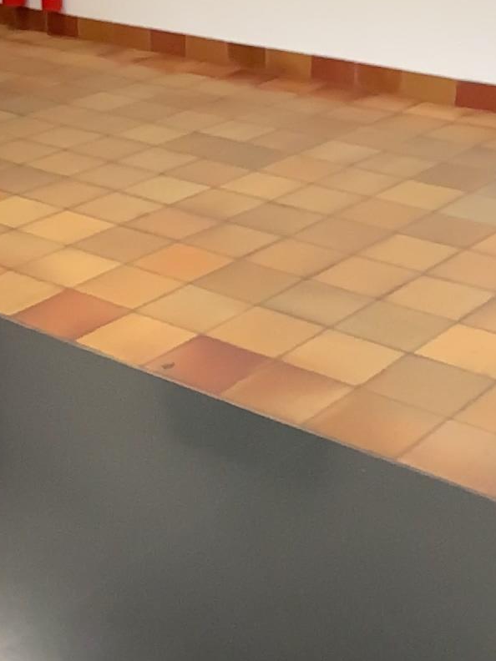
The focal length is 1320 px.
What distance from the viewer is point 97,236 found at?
4196 millimetres

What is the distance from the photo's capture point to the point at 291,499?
2827 millimetres

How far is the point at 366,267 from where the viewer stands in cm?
399

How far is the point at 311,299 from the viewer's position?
3.77 meters

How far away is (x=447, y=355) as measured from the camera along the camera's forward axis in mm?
3456

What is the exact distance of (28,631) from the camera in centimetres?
241

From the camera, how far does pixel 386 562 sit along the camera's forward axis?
263cm

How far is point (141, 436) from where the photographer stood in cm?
306

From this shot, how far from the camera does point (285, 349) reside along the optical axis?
348 centimetres
